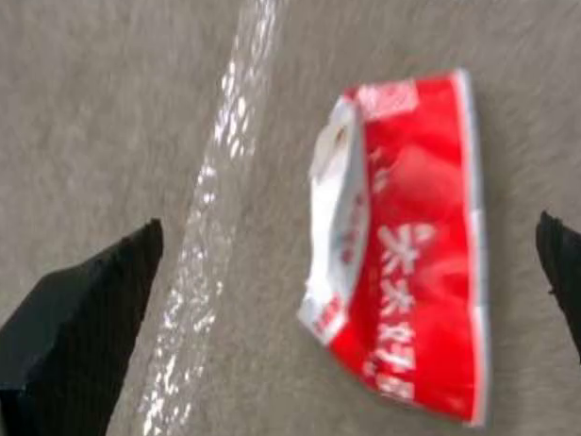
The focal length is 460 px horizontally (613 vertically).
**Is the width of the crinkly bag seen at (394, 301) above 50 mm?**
yes

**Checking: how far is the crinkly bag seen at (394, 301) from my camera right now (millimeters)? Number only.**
259

